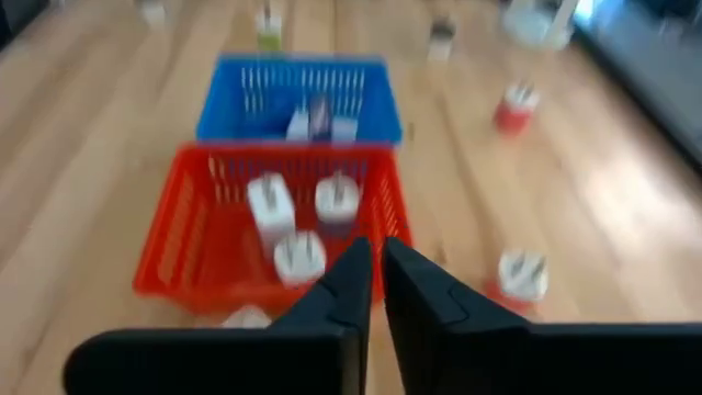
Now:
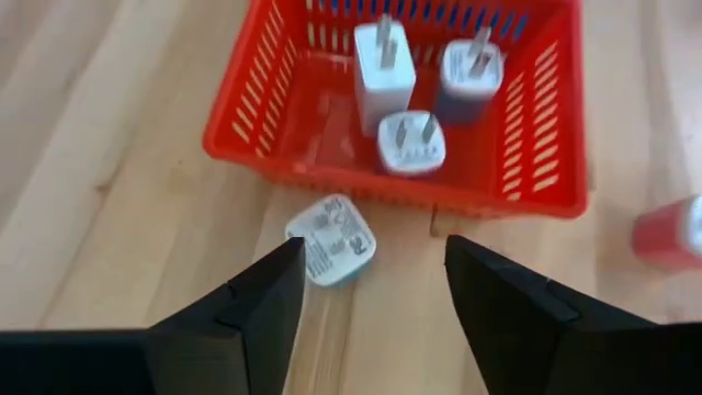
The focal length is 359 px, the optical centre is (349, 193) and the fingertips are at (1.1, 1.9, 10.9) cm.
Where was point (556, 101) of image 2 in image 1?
[393, 211]
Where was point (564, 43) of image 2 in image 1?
[389, 173]
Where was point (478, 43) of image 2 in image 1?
[335, 181]
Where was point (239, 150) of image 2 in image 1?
[165, 285]
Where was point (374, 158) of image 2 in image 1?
[273, 273]
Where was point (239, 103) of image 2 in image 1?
[163, 250]
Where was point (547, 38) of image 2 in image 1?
[381, 171]
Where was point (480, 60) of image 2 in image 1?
[338, 193]
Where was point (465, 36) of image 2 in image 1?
[329, 177]
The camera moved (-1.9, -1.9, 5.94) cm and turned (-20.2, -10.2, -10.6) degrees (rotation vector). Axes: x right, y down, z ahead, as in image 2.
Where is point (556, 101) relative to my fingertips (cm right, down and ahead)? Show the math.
In image 1: (393, 211)
Lens distortion: small
Corrected for the turn = (393, 211) rotated by (20.2, 10.2, 10.6) degrees = (472, 95)
Disparity in x = 472 − 556 = -84 px
Pixels from centre = 472 − 349 = 123 px
Depth = (focal length × move right − pixels from centre × move ahead) ÷ disparity = (359 × (-1.9) − 123 × 5.94) ÷ (-84) = (-682.1 − 730.62) ÷ (-84) = -1412.72 ÷ (-84) = 16.8 cm
Right of the camera = (x − centre x) × depth ÷ focal length = (556 − 349) × 16.8 ÷ 359 = 9.7 cm
Down from the camera = (y − centre y) × depth ÷ focal length = (101 − 193) × 16.8 ÷ 359 = -4.3 cm
From the fingertips = (right, down, depth) − fingertips = (9.7, -4.3, 16.8) − (1.1, 1.9, 10.9) = (8.6, -6.2, 5.9) cm
Between the fingers? no
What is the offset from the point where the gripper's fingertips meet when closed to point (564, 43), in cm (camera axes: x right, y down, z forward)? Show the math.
In image 1: (389, 173)
Lens distortion: small
Corrected for the turn = (389, 173) rotated by (20.2, 10.2, 10.6) degrees = (479, 50)
Disparity in x = 479 − 564 = -85 px
Pixels from centre = 479 − 349 = 130 px
Depth = (focal length × move right − pixels from centre × move ahead) ÷ disparity = (359 × (-1.9) − 130 × 5.94) ÷ (-85) = (-682.1 − 772.2) ÷ (-85) = -1454.3 ÷ (-85) = 17.1 cm
Right of the camera ≈ 10.4 cm
Down from the camera ≈ -7.3 cm
From the fingertips = (right, down, depth) − fingertips = (10.4, -7.3, 17.1) − (1.1, 1.9, 10.9) = (9.3, -9.2, 6.2) cm
Between the fingers? no
